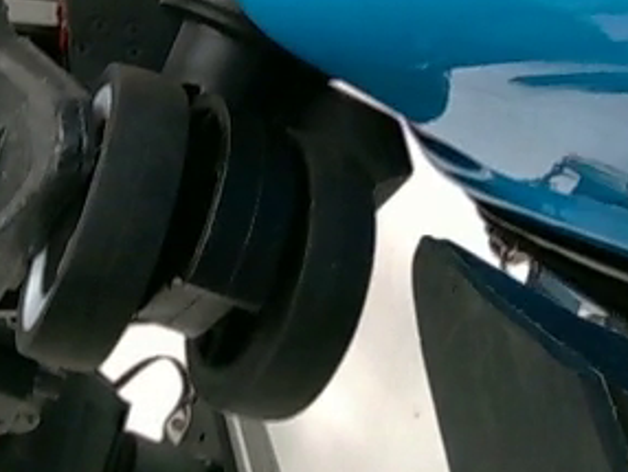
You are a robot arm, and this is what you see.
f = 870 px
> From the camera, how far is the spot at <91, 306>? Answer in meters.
Looks like 0.156 m.
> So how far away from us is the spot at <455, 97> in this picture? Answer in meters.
0.154 m.
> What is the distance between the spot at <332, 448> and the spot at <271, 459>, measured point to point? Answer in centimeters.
That's roughly 5.4 cm.
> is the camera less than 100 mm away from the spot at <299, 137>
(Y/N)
N
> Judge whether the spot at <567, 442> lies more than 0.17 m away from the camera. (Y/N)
N
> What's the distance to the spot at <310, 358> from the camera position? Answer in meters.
Maybe 0.172 m.
